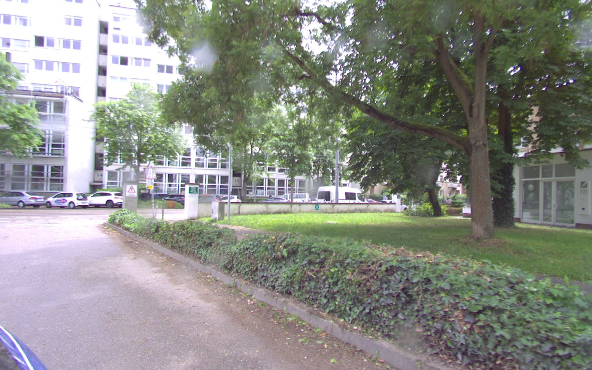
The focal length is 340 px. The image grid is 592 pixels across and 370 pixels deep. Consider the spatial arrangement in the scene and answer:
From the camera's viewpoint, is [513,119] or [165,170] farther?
[165,170]

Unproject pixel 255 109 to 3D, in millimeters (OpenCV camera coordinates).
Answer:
(-822, -1472, 6835)

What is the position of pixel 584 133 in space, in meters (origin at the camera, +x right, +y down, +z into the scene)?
(10.17, -1.76, 12.14)

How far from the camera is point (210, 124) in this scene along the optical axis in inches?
405

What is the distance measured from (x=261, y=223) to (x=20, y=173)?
113 ft

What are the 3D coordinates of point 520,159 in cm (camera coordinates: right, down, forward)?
(781, -85, 1197)

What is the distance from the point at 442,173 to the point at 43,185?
40.4 m

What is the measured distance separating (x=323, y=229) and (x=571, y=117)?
9.28 m

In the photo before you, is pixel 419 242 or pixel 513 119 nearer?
pixel 419 242

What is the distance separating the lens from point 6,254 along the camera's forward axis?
7889 millimetres

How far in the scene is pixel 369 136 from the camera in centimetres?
1427

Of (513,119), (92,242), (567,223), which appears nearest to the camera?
(92,242)

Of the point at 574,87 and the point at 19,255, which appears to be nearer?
the point at 19,255

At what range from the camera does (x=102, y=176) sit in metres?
44.8

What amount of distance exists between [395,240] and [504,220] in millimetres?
16645

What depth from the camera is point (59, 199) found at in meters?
30.1

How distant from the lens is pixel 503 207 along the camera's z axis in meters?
23.9

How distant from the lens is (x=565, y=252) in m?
7.92

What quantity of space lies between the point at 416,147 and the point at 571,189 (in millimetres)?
13095

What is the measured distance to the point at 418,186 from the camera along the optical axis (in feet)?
41.1

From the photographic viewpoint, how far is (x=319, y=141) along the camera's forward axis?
14.5 m

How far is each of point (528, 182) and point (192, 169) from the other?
39.7m

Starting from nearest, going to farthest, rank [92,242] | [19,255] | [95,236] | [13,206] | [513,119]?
1. [19,255]
2. [92,242]
3. [95,236]
4. [513,119]
5. [13,206]
